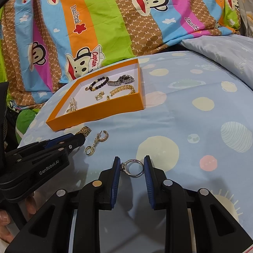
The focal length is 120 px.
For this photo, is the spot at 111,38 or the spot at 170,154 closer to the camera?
The spot at 170,154.
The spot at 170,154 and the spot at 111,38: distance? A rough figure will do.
54 cm.
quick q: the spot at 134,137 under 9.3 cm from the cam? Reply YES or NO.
NO.
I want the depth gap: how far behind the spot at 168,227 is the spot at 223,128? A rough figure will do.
7 cm.
